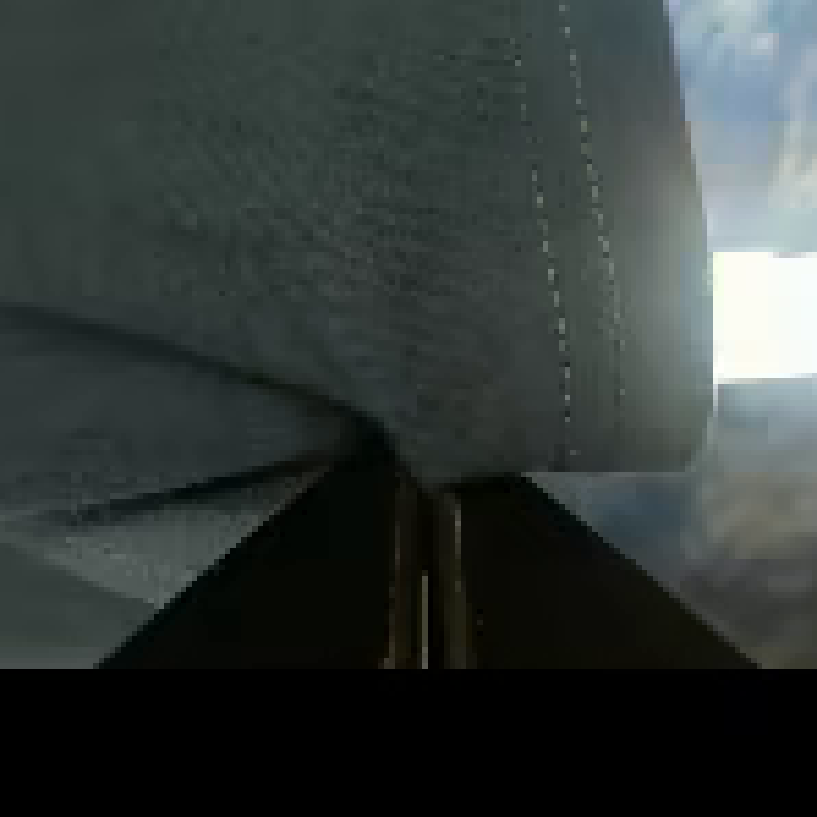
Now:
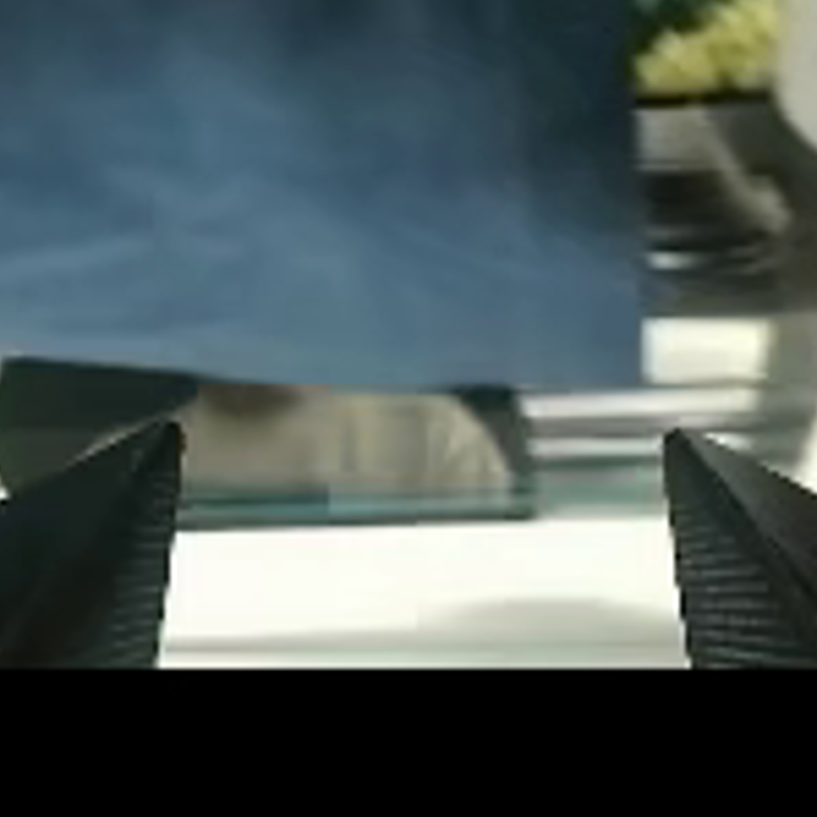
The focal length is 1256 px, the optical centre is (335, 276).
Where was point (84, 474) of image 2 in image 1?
on the gripper
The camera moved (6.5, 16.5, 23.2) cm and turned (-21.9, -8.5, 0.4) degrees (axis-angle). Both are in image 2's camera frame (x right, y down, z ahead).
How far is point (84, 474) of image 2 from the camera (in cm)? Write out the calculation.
Match in image 1: it moves with the camera, so can't triangulate
Estimated depth ~ 14.5 cm
